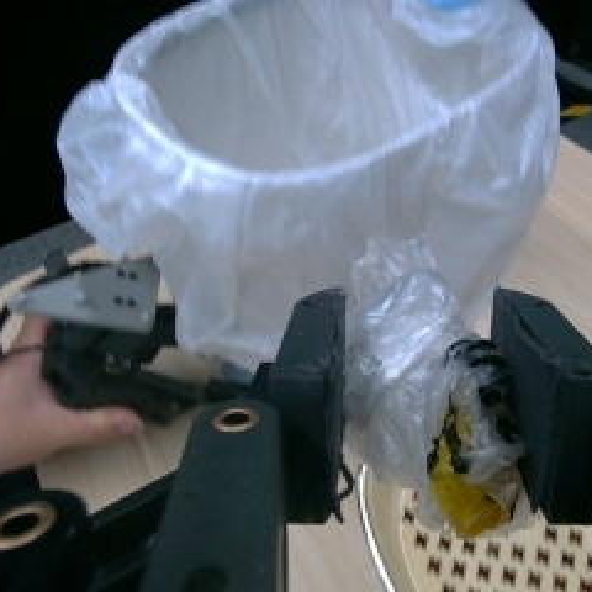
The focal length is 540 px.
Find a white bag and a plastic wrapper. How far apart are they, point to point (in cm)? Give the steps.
White bag: pixel (289, 129), depth ≈ 39.5 cm
Plastic wrapper: pixel (432, 435), depth ≈ 9.0 cm
Gap across the image ≈ 16.3 cm
Depth gap = 39.5 − 9.0 = 30.5 cm
Distance = √(gap across the image² + depth gap²) = √(16.3² + 30.5²) = 34.6 cm
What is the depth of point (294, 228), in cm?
22.4
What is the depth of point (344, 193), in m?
0.218
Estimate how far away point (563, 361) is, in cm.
7.6
